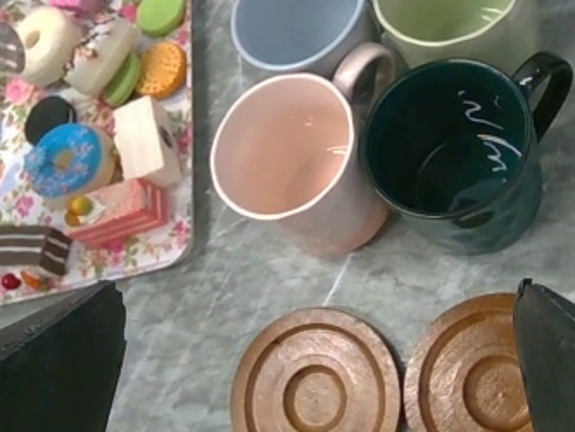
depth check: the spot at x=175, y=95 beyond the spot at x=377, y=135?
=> Yes.
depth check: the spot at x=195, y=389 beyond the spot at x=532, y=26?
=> Yes.
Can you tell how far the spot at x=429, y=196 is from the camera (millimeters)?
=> Approx. 406 millimetres.
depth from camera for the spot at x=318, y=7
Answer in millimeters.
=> Approx. 419 millimetres.
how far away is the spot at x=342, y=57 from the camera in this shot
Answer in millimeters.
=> Approx. 385 millimetres.
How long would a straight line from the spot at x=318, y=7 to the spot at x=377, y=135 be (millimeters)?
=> Approx. 106 millimetres.
